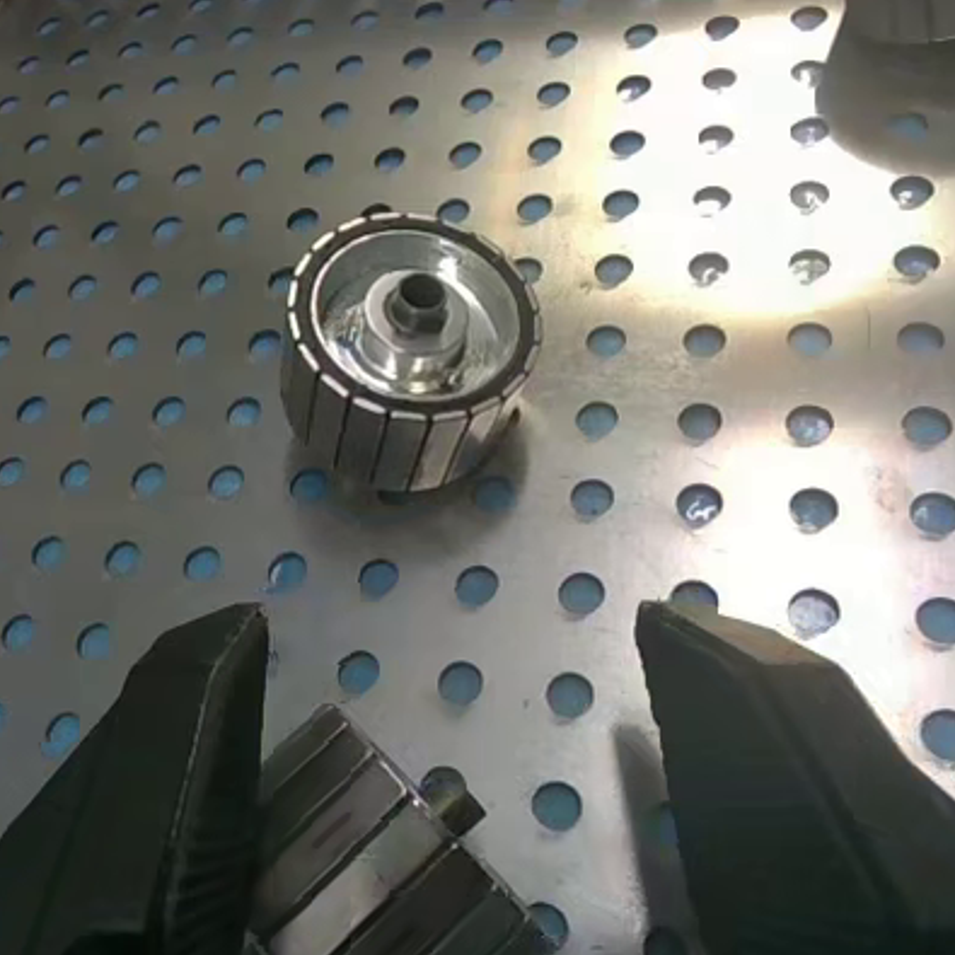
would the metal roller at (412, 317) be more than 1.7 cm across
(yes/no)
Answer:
Yes.
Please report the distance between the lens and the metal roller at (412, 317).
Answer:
12.1 cm.
